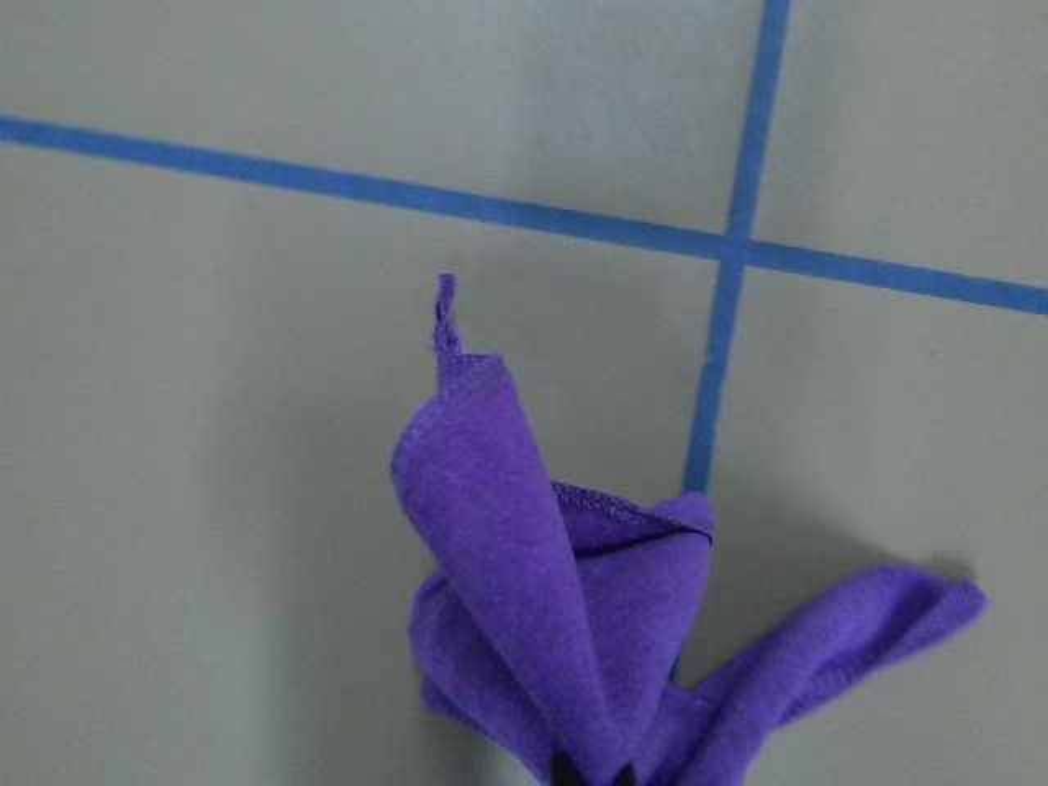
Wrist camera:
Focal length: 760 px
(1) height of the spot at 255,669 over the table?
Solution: Its height is 0 mm.
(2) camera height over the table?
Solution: It's 316 mm up.
